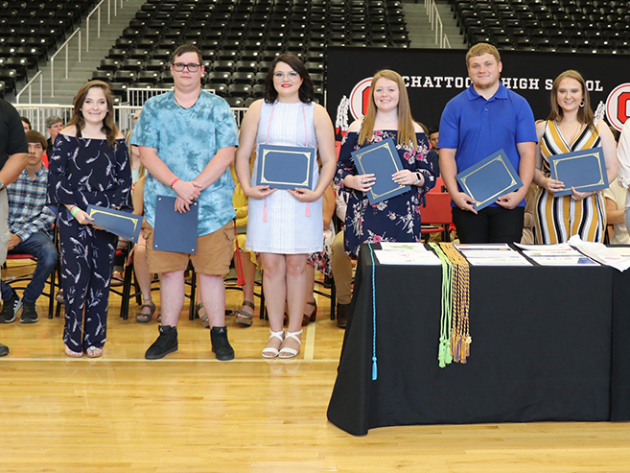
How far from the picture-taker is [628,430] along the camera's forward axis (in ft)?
8.24

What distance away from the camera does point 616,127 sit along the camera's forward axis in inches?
272

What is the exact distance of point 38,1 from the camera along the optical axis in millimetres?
13914

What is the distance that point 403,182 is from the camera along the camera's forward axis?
3392mm

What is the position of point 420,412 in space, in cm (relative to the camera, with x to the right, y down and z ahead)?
(38, 64, 258)

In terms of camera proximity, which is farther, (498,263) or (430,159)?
(430,159)

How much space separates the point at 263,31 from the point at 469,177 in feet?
33.3

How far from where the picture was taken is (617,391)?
2529mm

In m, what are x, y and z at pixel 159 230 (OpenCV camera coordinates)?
(-0.72, -0.03, 3.44)

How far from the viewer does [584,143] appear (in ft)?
11.1

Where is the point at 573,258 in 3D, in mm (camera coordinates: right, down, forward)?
(973, 83, 2619)

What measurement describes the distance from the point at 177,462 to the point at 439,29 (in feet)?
38.8

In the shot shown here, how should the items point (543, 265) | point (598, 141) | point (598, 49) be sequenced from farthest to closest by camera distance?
point (598, 49)
point (598, 141)
point (543, 265)

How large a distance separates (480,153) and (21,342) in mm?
2687

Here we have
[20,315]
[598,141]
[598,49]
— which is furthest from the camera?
[598,49]

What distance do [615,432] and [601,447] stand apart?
0.16 meters

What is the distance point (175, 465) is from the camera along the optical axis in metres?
2.33

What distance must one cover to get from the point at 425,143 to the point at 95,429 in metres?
1.96

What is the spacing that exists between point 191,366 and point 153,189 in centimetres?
87

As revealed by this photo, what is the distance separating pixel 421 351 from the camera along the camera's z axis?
2541 mm

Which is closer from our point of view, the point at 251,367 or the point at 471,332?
the point at 471,332

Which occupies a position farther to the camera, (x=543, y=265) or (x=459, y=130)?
(x=459, y=130)

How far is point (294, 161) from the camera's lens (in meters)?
3.37
